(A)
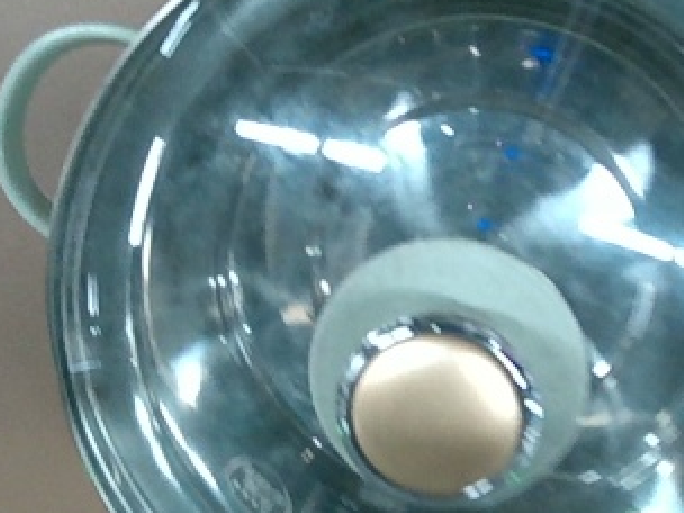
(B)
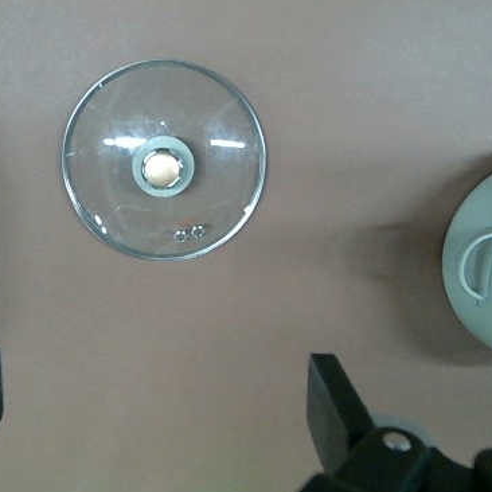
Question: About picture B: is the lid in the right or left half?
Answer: Left

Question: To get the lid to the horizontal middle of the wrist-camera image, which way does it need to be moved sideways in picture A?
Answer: Left

